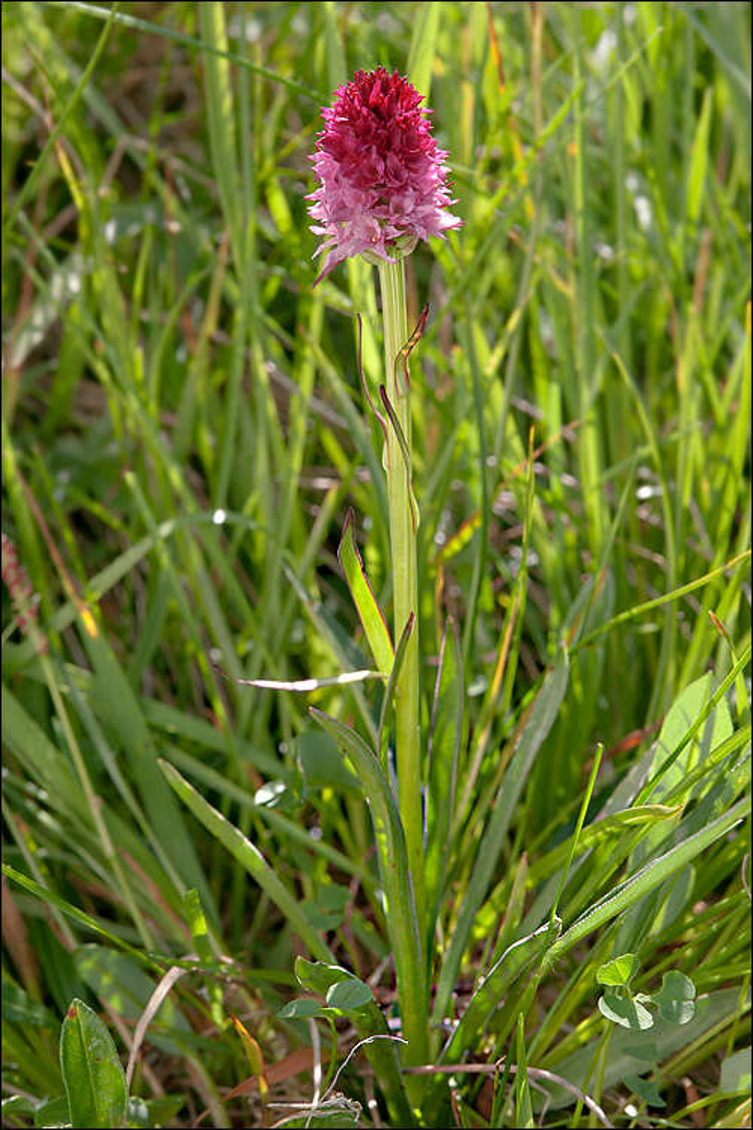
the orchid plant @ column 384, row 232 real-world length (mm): 141
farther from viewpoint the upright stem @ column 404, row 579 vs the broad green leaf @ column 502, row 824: broad green leaf
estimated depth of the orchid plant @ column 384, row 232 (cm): 25
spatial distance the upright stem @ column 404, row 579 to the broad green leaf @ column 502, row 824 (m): 0.07
